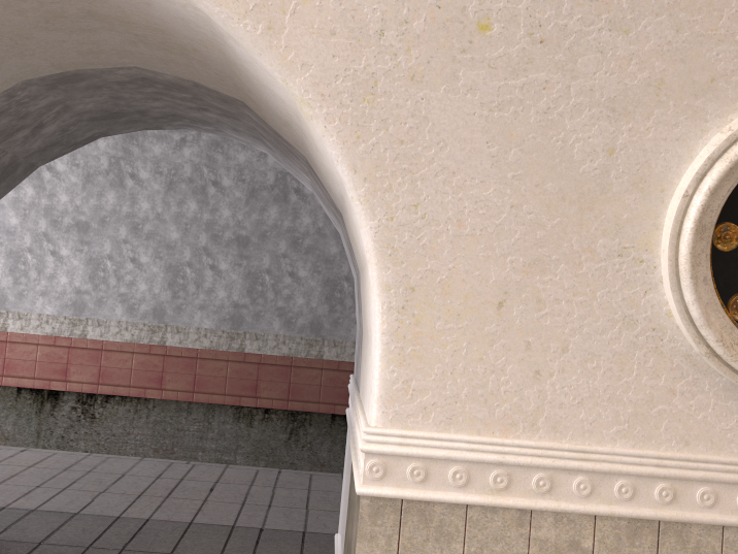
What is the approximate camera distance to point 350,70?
326 cm

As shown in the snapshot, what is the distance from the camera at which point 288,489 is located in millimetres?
8254

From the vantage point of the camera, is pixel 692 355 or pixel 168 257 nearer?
pixel 692 355

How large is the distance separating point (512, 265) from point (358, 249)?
3.13ft

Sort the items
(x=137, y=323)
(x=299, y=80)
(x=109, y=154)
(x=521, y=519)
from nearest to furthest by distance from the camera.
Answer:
(x=299, y=80) < (x=521, y=519) < (x=109, y=154) < (x=137, y=323)

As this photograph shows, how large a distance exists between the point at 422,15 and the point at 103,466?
257 inches

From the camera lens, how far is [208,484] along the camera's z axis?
26.8ft

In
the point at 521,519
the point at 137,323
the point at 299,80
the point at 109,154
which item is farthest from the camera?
the point at 137,323

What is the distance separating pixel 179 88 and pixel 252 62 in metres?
1.79

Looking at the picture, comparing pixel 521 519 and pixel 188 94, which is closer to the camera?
pixel 521 519

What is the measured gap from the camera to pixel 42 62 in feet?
15.1

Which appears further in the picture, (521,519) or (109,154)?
(109,154)

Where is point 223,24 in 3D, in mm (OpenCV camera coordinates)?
(-521, -901, 3225)

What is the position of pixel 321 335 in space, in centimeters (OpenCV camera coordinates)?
(-61, 75, 1169)

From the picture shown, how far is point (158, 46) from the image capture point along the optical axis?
4276 mm

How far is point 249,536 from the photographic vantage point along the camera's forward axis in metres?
6.53

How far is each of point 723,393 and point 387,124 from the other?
5.51 ft

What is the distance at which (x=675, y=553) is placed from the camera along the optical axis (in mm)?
3581

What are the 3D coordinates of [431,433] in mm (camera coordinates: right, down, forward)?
(240, 601, 3545)

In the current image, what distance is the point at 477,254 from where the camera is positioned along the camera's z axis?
349cm

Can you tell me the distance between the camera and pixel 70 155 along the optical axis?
10845 mm

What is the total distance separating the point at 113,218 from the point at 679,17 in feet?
30.2

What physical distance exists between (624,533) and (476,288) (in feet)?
3.63
